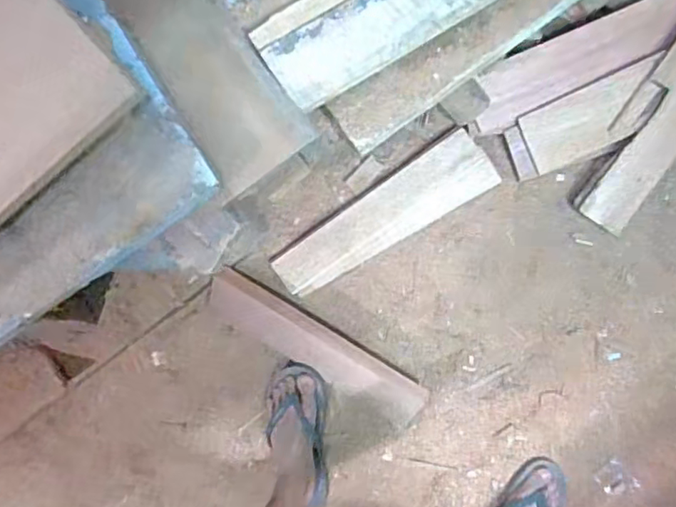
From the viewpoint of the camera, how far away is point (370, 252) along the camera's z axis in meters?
1.11

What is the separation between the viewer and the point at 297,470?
40.74 inches

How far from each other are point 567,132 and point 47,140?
0.85m

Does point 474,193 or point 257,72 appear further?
point 474,193

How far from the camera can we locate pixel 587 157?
40.81 inches

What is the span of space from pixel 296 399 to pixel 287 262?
262 millimetres

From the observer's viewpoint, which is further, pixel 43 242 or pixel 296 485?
pixel 296 485

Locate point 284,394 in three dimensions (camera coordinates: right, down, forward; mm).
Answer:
(-97, 270, 1113)

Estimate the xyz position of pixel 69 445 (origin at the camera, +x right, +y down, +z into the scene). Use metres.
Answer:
(-0.523, 0.382, 1.214)

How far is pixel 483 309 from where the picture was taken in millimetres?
1106

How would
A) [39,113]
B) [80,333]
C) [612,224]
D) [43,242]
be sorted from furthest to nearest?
[80,333], [612,224], [43,242], [39,113]

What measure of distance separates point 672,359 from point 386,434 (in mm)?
578

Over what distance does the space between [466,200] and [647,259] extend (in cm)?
36.8

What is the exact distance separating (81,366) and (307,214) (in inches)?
20.24

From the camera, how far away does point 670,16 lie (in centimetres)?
99.1

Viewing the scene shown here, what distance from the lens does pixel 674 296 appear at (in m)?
1.03

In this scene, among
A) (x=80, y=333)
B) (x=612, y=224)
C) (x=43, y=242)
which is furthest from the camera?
(x=80, y=333)

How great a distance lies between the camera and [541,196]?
3.510 ft

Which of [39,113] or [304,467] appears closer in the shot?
[39,113]

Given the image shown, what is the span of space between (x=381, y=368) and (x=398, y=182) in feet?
1.20

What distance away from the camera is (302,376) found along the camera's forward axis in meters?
1.09

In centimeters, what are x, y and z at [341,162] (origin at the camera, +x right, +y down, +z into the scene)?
(1.1, -17.3, 111.7)

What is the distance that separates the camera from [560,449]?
1.04 m
